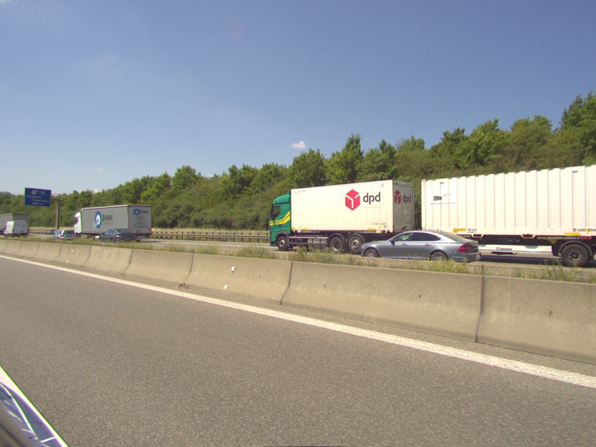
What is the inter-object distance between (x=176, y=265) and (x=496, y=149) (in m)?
41.0

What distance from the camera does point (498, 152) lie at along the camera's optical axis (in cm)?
4035

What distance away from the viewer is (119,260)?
40.6 feet

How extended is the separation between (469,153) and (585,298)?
39.6 m

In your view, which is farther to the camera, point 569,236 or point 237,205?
point 237,205

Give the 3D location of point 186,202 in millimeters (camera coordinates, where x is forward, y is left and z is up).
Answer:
(71130, 21113, 3859)

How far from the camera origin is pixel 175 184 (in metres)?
80.4

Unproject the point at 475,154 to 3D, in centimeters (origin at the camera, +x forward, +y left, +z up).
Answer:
(4021, -1960, 741)

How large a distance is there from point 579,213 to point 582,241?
3.82 feet

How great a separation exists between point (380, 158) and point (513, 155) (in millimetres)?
14898

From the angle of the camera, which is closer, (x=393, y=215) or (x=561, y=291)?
(x=561, y=291)

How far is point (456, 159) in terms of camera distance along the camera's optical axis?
40823 mm

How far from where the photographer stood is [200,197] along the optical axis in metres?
74.1

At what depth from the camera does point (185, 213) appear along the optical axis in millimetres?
66614

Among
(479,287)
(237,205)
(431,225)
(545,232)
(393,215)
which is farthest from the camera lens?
(237,205)

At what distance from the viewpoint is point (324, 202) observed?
2230 cm

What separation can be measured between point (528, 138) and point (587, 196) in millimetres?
30577

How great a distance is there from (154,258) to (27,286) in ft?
10.4

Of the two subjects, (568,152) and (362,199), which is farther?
(568,152)

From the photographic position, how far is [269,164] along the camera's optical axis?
7742 cm

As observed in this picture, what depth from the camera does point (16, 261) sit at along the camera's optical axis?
724 inches

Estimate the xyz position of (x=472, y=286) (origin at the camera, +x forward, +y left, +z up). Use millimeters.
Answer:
(4814, -2305, -802)

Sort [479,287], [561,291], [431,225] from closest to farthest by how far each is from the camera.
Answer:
[561,291]
[479,287]
[431,225]
